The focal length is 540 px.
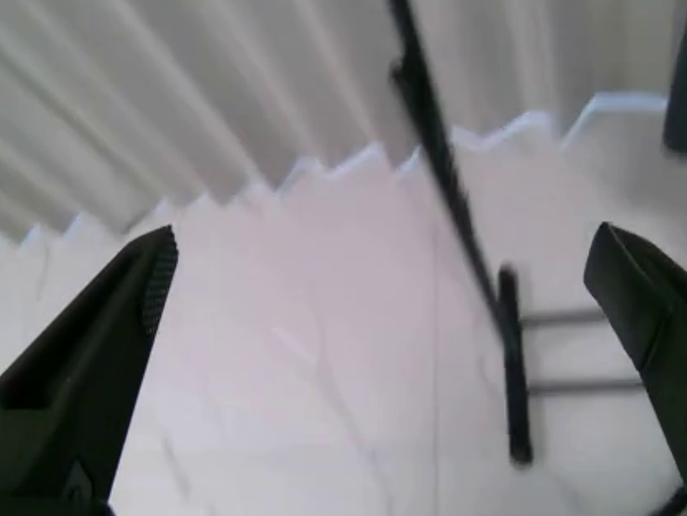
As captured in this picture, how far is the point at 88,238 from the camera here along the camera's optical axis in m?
1.747

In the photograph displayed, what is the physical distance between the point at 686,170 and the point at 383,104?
674mm

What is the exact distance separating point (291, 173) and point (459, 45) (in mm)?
593

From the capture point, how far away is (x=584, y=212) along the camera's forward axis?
46.31 inches

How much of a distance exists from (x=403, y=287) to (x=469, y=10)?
1.987ft

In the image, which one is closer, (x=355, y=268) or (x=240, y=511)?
(x=240, y=511)

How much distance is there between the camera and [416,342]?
1.166 metres

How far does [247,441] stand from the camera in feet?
3.901

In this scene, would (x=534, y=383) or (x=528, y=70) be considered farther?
(x=528, y=70)

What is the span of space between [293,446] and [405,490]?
258 mm

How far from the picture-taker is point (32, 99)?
1.357 metres

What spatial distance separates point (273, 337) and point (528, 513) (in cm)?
66.5

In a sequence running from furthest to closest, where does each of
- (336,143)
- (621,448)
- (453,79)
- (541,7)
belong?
(336,143)
(453,79)
(541,7)
(621,448)

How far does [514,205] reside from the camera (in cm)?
124.9

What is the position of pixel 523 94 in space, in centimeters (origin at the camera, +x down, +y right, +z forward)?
(-38.9, 42.7, 128.4)

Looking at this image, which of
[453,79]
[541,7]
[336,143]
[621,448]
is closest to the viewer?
[621,448]

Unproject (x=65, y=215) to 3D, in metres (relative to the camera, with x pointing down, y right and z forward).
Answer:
(-0.141, -0.922, 1.779)

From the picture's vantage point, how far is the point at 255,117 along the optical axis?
4.549 ft

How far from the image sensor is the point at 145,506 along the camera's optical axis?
47.09 inches

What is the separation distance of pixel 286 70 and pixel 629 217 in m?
0.822

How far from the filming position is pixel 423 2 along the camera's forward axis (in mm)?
1101

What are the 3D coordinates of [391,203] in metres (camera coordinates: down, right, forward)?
(-0.138, 0.123, 1.384)
